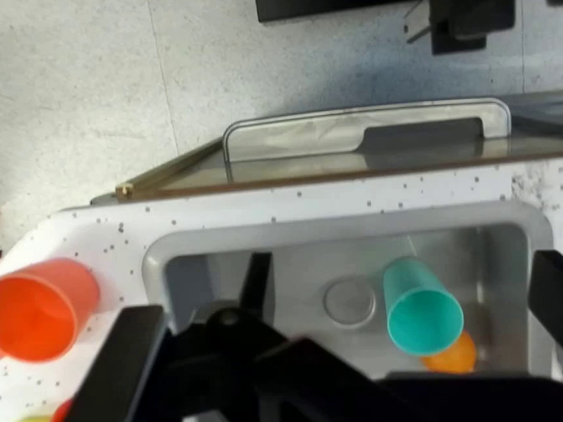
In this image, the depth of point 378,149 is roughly 36.3 cm.
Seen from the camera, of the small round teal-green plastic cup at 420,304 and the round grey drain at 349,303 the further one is the round grey drain.
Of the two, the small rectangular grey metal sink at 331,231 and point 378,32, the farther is point 378,32.
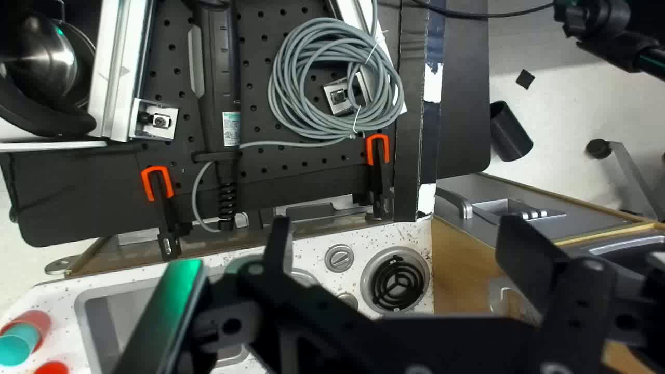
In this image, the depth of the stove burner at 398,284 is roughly 69.0 cm.
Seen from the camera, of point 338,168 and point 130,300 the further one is point 130,300.
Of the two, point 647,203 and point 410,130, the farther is point 647,203.
